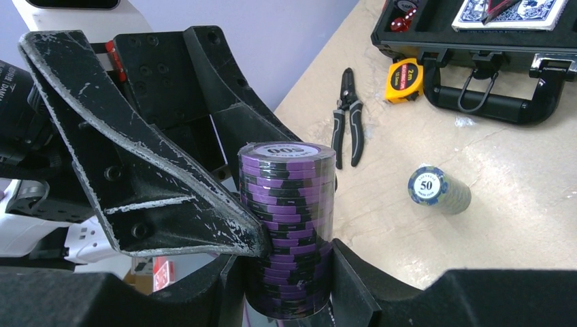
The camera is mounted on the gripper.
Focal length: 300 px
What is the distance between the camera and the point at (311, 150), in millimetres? 119 mm.
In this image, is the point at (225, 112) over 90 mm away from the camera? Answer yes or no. Yes.
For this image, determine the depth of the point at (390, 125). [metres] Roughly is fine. 0.42 m.
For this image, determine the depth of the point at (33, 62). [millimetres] 113 mm.
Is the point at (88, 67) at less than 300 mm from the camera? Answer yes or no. Yes.
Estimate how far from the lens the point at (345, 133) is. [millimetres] 477 mm.
